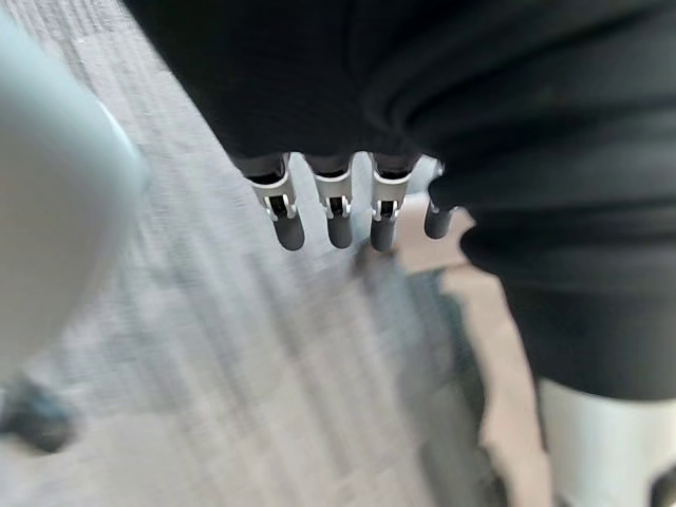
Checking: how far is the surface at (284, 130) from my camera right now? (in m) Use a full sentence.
The estimated depth of the surface at (284, 130) from the camera is 0.082 meters.
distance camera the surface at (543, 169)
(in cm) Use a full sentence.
The camera is separated from the surface at (543, 169) by 5.4 centimeters.
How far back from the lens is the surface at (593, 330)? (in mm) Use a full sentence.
From where the picture was taken, the surface at (593, 330) is about 68 millimeters away.
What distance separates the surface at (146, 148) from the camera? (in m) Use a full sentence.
Along the camera's viewing axis, the surface at (146, 148) is 0.499 meters out.
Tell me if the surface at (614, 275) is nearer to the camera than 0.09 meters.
yes
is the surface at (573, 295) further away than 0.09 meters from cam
no
